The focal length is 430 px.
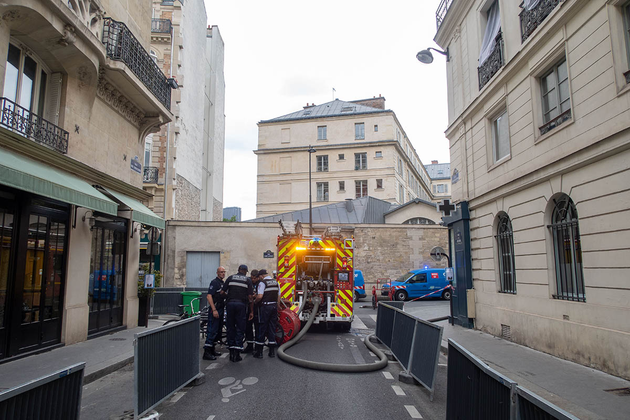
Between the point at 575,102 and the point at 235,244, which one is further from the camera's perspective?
the point at 235,244

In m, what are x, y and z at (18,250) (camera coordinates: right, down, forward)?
(-5.67, 0.77, 8.21)

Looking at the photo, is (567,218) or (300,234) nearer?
(567,218)

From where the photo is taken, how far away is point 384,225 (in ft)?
92.1

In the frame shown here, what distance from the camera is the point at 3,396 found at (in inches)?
107

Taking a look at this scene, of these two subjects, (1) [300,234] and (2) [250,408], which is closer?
(2) [250,408]

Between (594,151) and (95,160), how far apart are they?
10939 mm

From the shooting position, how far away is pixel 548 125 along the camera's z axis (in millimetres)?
9320

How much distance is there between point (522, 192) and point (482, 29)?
5523 mm

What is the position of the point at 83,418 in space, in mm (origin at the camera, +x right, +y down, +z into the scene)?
(-2806, 2526, 5207)

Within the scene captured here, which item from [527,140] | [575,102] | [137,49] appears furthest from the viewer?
[137,49]

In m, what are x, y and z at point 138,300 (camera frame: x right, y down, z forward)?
(-5.36, 2.75, 13.03)

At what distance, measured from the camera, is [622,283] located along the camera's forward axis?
6.92 metres

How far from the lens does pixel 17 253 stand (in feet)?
26.9

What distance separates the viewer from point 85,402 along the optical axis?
5855mm

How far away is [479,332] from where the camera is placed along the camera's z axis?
39.0ft

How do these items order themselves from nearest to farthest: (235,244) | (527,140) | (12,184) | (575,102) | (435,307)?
(12,184)
(575,102)
(527,140)
(435,307)
(235,244)

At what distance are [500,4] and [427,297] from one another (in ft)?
54.6

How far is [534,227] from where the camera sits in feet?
31.7

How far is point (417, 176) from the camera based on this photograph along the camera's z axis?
209ft

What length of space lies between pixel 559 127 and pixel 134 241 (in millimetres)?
11660

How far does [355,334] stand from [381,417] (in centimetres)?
693

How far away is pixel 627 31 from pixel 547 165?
2.74 meters
